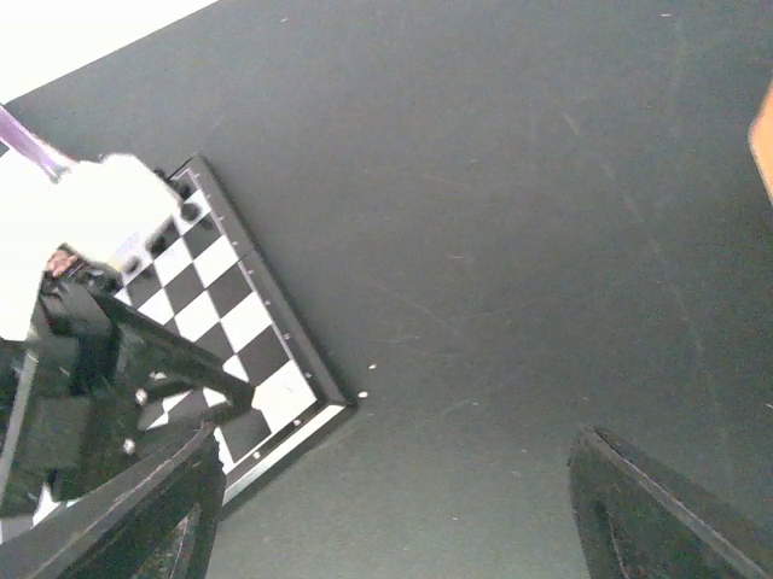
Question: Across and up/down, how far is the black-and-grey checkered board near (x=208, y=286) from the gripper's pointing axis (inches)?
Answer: It's 5.3 inches left and 3.0 inches down in the gripper's frame.

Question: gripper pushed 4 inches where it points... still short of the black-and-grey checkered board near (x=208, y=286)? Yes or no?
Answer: yes

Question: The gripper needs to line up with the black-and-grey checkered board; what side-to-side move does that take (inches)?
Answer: 5.3 inches left, more or less.

